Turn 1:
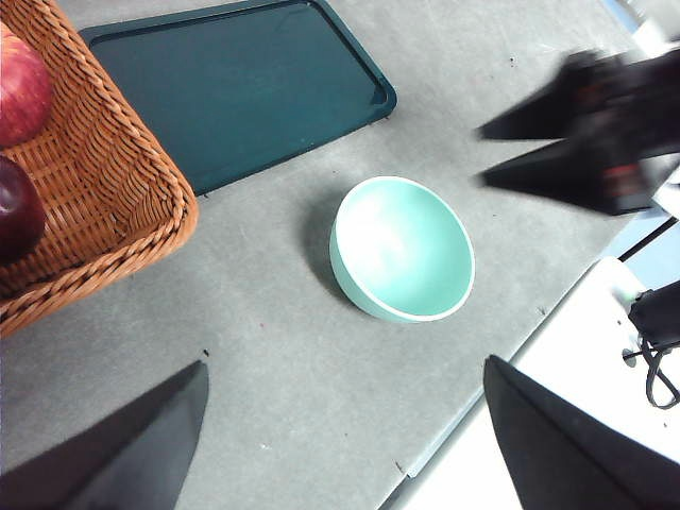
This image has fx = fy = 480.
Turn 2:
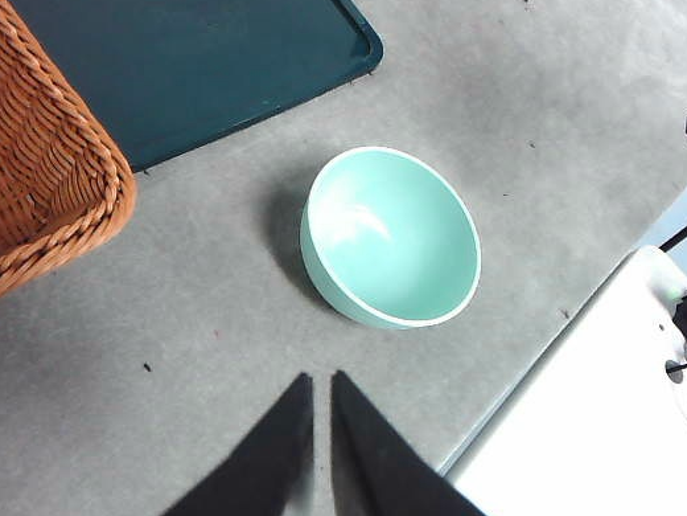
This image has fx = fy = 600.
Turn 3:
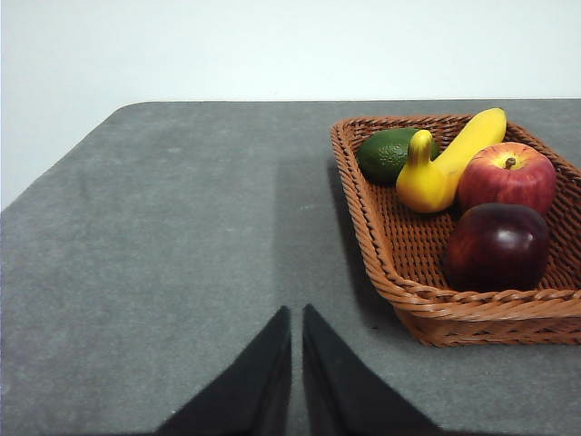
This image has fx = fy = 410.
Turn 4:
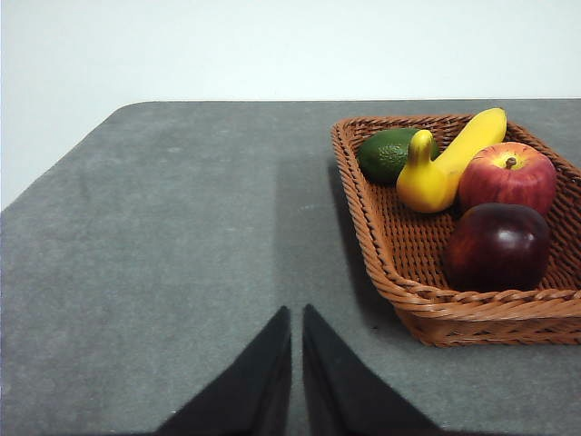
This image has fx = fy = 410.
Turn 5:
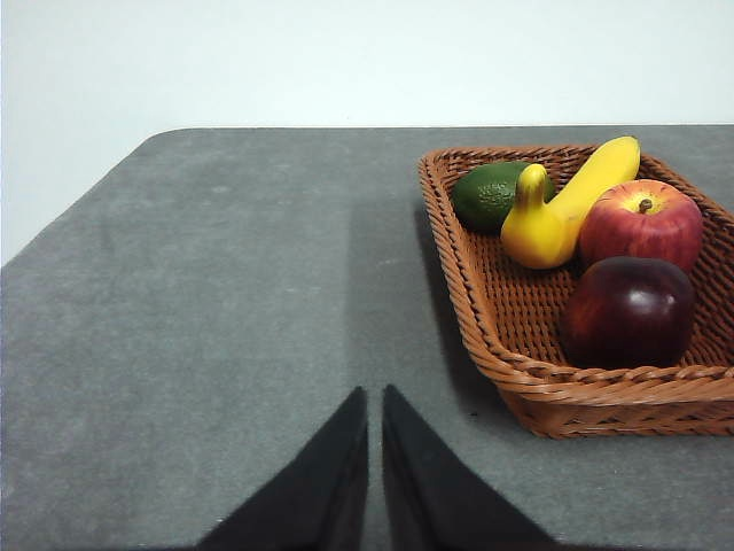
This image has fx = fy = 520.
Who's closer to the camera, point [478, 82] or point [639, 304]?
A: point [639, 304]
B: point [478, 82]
A
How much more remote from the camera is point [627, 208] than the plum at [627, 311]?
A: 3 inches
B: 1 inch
A
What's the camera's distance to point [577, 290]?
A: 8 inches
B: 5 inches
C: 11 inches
C
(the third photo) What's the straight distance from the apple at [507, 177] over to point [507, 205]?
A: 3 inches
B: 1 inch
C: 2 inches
C
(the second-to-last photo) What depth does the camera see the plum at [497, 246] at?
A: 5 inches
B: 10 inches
B
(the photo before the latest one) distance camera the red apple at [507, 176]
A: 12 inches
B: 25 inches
A
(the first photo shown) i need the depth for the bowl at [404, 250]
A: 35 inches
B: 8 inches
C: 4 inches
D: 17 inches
D
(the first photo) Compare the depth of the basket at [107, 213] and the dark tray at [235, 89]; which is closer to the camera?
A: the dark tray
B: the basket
B
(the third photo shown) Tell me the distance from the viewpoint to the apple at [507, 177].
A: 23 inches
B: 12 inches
B
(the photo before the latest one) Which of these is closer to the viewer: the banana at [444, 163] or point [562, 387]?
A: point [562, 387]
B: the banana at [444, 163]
A
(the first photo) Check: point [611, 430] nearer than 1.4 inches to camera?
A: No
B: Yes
A
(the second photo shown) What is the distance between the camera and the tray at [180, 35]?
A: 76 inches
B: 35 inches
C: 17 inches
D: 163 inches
C
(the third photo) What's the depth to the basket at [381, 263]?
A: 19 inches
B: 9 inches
B
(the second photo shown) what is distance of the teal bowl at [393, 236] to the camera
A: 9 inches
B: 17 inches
B
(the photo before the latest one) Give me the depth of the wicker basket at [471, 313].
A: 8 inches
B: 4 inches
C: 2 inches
A
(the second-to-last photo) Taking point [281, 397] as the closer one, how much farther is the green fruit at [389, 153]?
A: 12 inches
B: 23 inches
A
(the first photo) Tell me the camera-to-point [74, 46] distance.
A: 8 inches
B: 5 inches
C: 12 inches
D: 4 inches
C
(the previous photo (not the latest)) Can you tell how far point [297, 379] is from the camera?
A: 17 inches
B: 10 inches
B
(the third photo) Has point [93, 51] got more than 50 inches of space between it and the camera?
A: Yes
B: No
B
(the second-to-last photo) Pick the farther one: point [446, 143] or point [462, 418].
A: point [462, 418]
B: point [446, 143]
B
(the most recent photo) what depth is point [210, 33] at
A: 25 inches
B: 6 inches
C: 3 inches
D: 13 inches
A
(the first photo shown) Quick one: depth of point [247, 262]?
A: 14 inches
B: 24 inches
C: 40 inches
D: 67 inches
A
